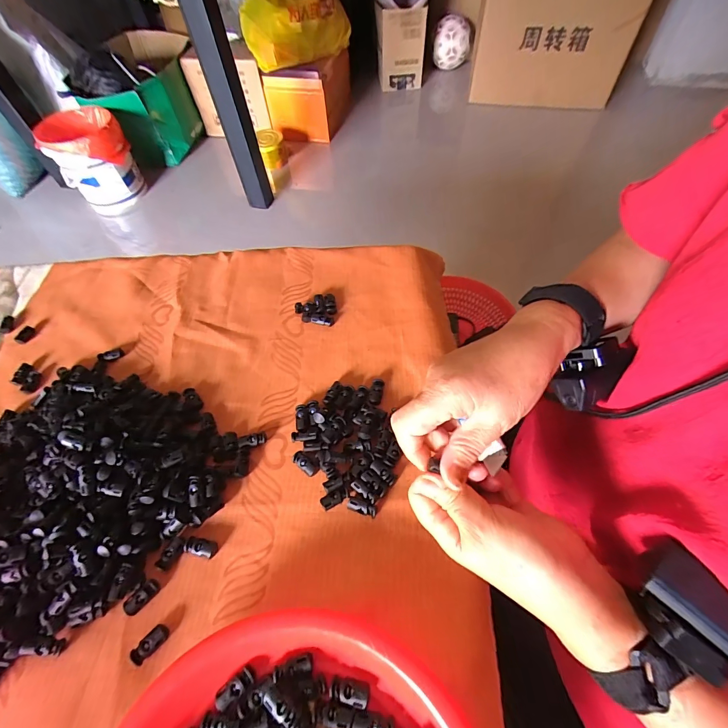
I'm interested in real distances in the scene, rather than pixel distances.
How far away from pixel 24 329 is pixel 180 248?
129.9 centimetres

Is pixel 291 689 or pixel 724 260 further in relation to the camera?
pixel 291 689

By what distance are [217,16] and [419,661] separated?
4.202 ft

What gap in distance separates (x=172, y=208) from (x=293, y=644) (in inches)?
65.53

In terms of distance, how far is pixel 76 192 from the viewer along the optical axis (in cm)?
134.7

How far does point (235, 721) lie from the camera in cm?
24.9

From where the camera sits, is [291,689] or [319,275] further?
[319,275]

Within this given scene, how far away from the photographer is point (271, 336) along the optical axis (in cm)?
45.5

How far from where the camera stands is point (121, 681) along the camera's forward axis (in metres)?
0.28

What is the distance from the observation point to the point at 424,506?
0.28m

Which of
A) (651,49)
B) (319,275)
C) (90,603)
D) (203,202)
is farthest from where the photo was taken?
(651,49)

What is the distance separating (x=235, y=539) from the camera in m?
0.33

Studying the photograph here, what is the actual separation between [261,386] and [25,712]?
1.008ft

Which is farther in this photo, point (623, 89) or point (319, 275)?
point (623, 89)

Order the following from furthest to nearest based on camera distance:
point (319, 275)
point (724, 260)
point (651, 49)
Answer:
1. point (651, 49)
2. point (319, 275)
3. point (724, 260)

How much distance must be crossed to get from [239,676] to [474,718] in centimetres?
16.7

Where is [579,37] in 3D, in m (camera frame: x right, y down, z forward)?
(0.949, -1.437, 1.624)

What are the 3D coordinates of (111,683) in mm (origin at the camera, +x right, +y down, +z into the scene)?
(-194, 246, 283)

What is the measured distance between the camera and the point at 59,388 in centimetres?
40.9

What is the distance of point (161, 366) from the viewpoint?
0.44 metres

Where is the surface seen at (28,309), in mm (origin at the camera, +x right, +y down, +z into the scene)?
(-456, -74, 500)

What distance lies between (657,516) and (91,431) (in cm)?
46.9

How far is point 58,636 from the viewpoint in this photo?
0.967 feet
